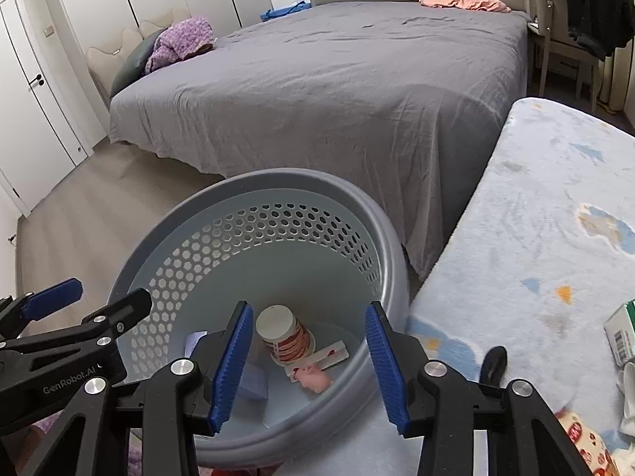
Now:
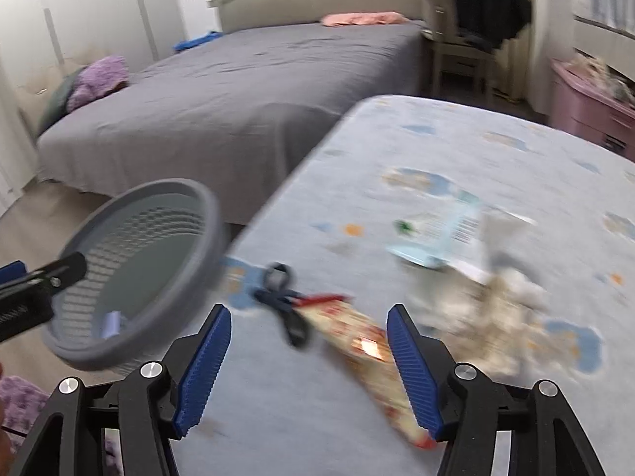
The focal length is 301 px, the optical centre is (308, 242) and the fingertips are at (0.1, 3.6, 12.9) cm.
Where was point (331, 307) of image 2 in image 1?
[570, 427]
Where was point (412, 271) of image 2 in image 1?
[630, 368]
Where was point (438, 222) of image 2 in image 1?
out of view
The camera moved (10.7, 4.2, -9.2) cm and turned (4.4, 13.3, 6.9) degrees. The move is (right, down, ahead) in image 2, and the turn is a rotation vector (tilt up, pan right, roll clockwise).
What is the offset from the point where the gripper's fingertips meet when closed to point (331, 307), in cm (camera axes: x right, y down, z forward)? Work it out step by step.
In image 1: (570, 427)
Lens distortion: too large to triangulate
Estimated depth ≈ 19.8 cm
Right of the camera = (x - centre x) * depth / focal length = (331 - 308) * 19.8 / 301 = 1.5 cm
Down from the camera = (y - centre y) * depth / focal length = (307 - 242) * 19.8 / 301 = 4.3 cm
Offset = (right, down, depth) - fingertips = (1.5, 4.3, 19.8) - (0.1, 3.6, 12.9) = (1.4, 0.7, 6.9) cm
If I closed now, would that point be between the fingertips? no
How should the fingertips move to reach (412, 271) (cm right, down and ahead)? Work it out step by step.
In image 1: (630, 368)
Lens distortion: too large to triangulate
Estimated depth ≈ 22.0 cm
Right of the camera ≈ 7.9 cm
Down from the camera ≈ 2.2 cm
Offset = (right, down, depth) - fingertips = (7.9, 2.2, 22.0) - (0.1, 3.6, 12.9) = (7.8, -1.4, 9.1) cm
If I closed now, would that point be between the fingertips? no
